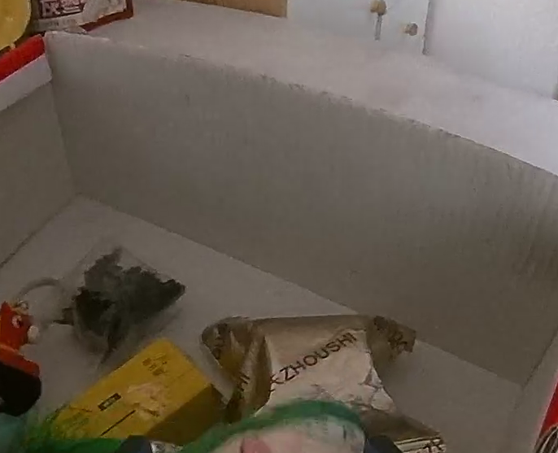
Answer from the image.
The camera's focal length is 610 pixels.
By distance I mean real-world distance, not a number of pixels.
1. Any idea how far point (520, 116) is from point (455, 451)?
About 0.282 m.
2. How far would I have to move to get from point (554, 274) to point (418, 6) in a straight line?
I get 0.879 m.
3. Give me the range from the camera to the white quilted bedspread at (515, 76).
This photo doesn't show any white quilted bedspread.
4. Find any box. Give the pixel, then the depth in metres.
(320, 169), 0.251 m
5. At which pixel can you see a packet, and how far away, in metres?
(304, 364), 0.217 m
